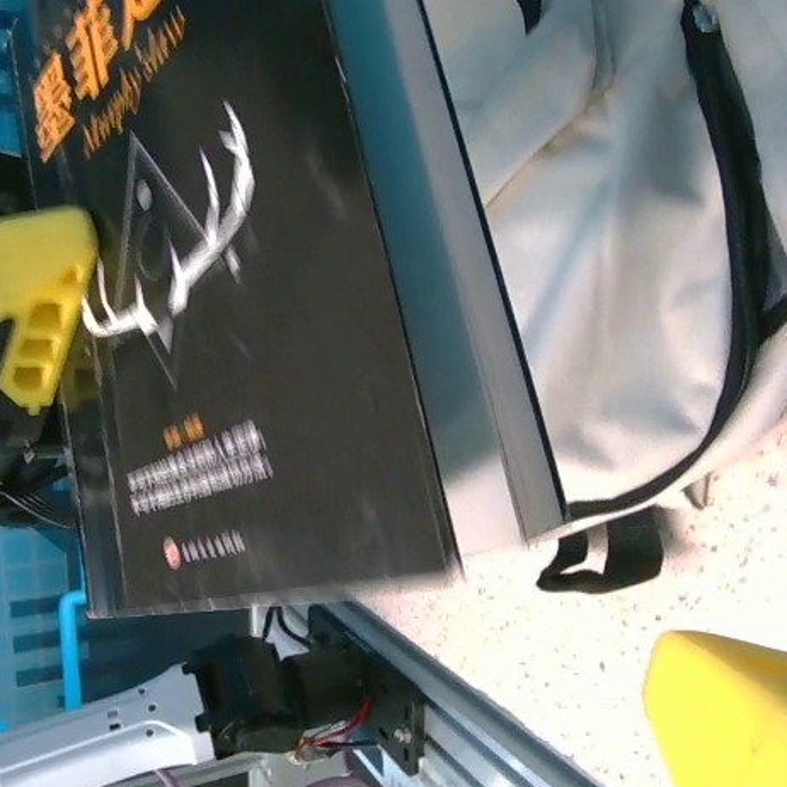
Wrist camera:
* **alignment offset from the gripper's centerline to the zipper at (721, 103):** 0.15 m right and 0.07 m up.
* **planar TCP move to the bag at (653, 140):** 0.13 m right and 0.05 m up.
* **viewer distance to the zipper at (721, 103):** 0.24 m.
